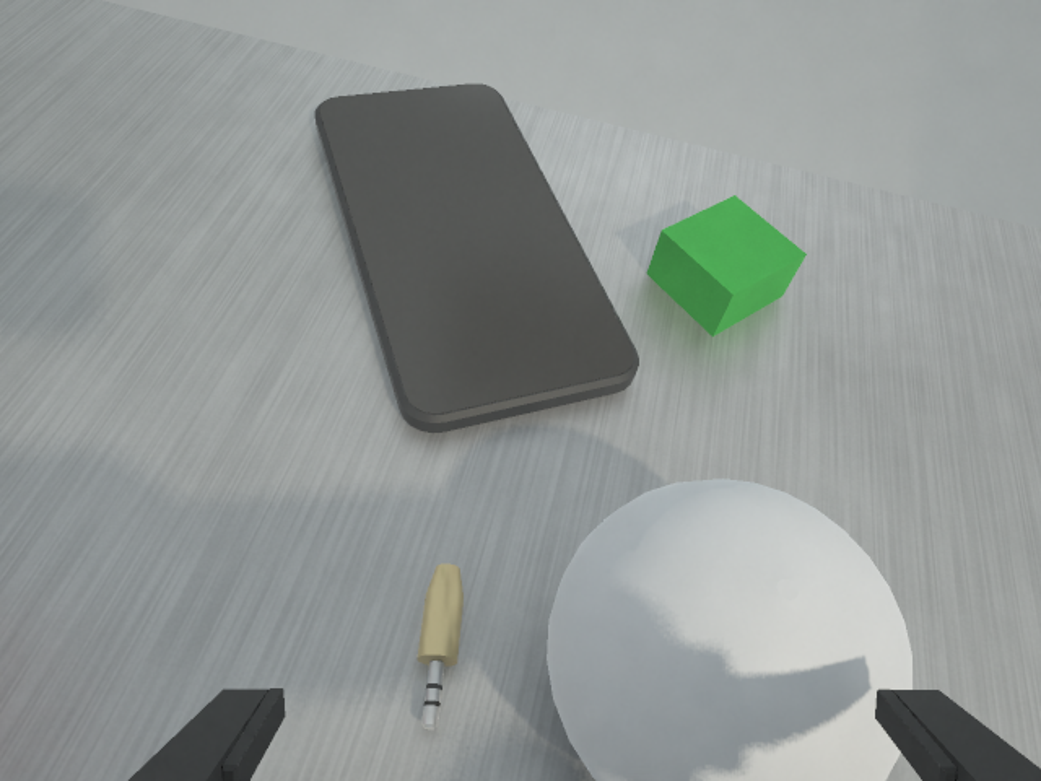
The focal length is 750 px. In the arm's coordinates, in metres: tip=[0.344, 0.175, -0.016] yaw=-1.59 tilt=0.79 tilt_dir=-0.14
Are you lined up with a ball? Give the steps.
Ball: at (726, 641)
Spot straight below the gripper: (527, 774)
Gap right in the image ~ 0.023 m
Gap up in the image ~ 0.009 m
Image right, in the arm's axes = (cos(yaw), sin(yaw)) = (cos(-1.59), sin(-1.59)) = (-0.019, -1.000)
Image up, in the arm's axes = (-sin(yaw), cos(yaw)) = (1.000, -0.019)
Move = gap right * image right + gap up * image up = 0.023 * (-0.019, -1.000) + 0.009 * (1.000, -0.019) = (0.009, -0.023) m
New position = tip + move = (0.344, 0.175) + (0.009, -0.023) = (0.353, 0.152) m
Distance to move = sqrt(0.009**2 + (-0.023)**2) = 0.025 m
Lined up (within 0.02 m)? 0.025 >= 0.02, so no
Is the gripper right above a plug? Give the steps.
Plug: at (439, 635)
Spot straight below the gripper: (527, 774)
Gap right in the image ~ -0.020 m
Gap up in the image ~ 0.026 m
Image right, in the arm's axes = (cos(yaw), sin(yaw)) = (cos(-1.59), sin(-1.59)) = (-0.019, -1.000)
Image up, in the arm's axes = (-sin(yaw), cos(yaw)) = (1.000, -0.019)
Move = gap right * image right + gap up * image up = -0.020 * (-0.019, -1.000) + 0.026 * (1.000, -0.019) = (0.026, 0.020) m
New position = tip + move = (0.344, 0.175) + (0.026, 0.020) = (0.370, 0.195) m
Distance to move = sqrt(0.026**2 + 0.020**2) = 0.033 m
Lined up (within 0.02 m)? 0.033 >= 0.02, so no
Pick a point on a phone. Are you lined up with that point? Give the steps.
Phone: at (467, 259)
Spot straight below the gripper: (527, 774)
Gap right in the image ~ -0.021 m
Gap up in the image ~ 0.144 m
Image right, in the arm's axes = (cos(yaw), sin(yaw)) = (cos(-1.59), sin(-1.59)) = (-0.019, -1.000)
Image up, in the arm's axes = (-sin(yaw), cos(yaw)) = (1.000, -0.019)
Move = gap right * image right + gap up * image up = -0.021 * (-0.019, -1.000) + 0.144 * (1.000, -0.019) = (0.144, 0.018) m
New position = tip + move = (0.344, 0.175) + (0.144, 0.018) = (0.488, 0.193) m
Distance to move = sqrt(0.144**2 + 0.018**2) = 0.145 m
Lined up (within 0.02 m)? 0.145 >= 0.02, so no
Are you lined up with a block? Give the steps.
Block: at (724, 264)
Spot straight below the gripper: (527, 774)
Gap right in the image ~ 0.058 m
Gap up in the image ~ 0.139 m
Image right, in the arm's axes = (cos(yaw), sin(yaw)) = (cos(-1.59), sin(-1.59)) = (-0.019, -1.000)
Image up, in the arm's axes = (-sin(yaw), cos(yaw)) = (1.000, -0.019)
Move = gap right * image right + gap up * image up = 0.058 * (-0.019, -1.000) + 0.139 * (1.000, -0.019) = (0.138, -0.061) m
New position = tip + move = (0.344, 0.175) + (0.138, -0.061) = (0.482, 0.114) m
Distance to move = sqrt(0.138**2 + (-0.061)**2) = 0.151 m
Lined up (within 0.02 m)? 0.151 >= 0.02, so no
